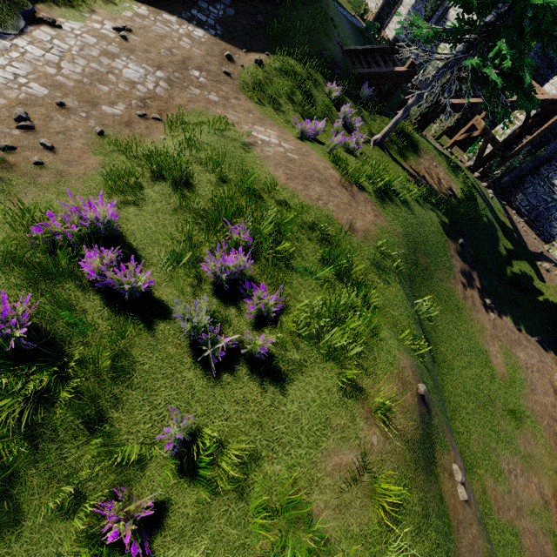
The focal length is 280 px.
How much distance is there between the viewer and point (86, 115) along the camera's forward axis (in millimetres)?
6195

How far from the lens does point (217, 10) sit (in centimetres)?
1048

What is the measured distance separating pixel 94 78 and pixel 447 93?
34.9ft

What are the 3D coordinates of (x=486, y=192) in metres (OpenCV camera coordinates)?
(10.85, -4.48, 14.56)

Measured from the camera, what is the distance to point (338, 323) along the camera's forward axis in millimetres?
4504

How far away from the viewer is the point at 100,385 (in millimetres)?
3596

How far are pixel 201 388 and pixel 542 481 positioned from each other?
350 inches

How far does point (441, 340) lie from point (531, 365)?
13.4 feet

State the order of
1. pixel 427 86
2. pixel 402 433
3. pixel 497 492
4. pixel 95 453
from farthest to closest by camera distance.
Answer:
pixel 427 86, pixel 497 492, pixel 402 433, pixel 95 453

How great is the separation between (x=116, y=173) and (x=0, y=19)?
5025 mm

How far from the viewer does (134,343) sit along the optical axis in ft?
13.0

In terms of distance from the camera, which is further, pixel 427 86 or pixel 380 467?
pixel 427 86

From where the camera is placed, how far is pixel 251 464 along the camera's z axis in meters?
3.29

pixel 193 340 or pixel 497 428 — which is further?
pixel 497 428

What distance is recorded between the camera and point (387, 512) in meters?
3.42

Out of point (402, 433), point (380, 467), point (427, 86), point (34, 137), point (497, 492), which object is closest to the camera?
point (380, 467)

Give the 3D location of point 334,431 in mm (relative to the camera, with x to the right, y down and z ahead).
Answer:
(753, 2049, 3736)

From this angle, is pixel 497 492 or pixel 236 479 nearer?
pixel 236 479

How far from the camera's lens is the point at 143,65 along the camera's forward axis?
779cm

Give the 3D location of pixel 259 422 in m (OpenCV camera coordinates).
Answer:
(-0.25, 1.91, 3.69)

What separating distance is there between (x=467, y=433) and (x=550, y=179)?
57.6 feet

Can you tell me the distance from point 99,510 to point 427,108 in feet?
55.1

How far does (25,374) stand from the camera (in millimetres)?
3273
